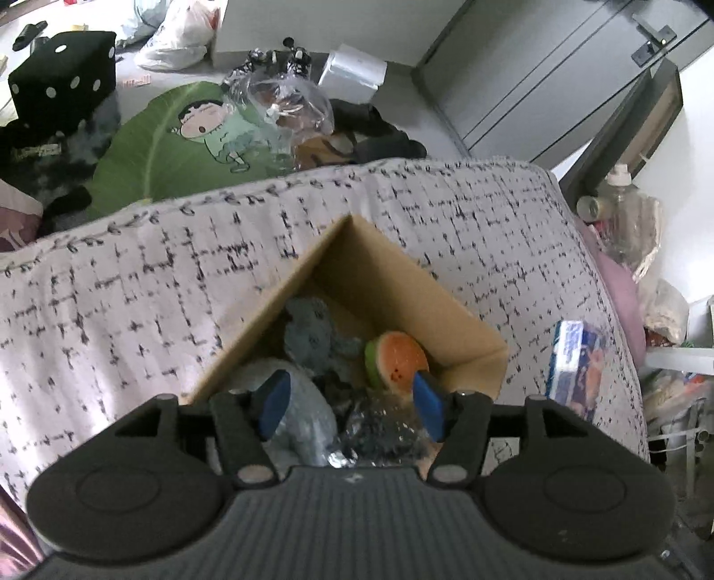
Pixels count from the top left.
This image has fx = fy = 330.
Prompt: Quick one: depth of the surface at (535, 410)?
Response: ~8.1 centimetres

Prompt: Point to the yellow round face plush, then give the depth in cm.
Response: Not in frame

Prompt: Now determine: the surface at (589, 359) or the surface at (199, 355), which is farther from the camera?
Response: The surface at (199, 355)

Prompt: How far does the grey plush toy at (312, 335) sit from the surface at (196, 72)?
Response: ~109.8 centimetres

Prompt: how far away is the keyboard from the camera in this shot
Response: Not in view

Prompt: Are the camera and the pale quilt at (133, 290) separated by more than 10 centimetres? Reply YES or NO.
Response: YES

Prompt: Could you check which is nearer to the camera, the watermelon-slice plush or the surface at (549, 100)?
Response: The watermelon-slice plush

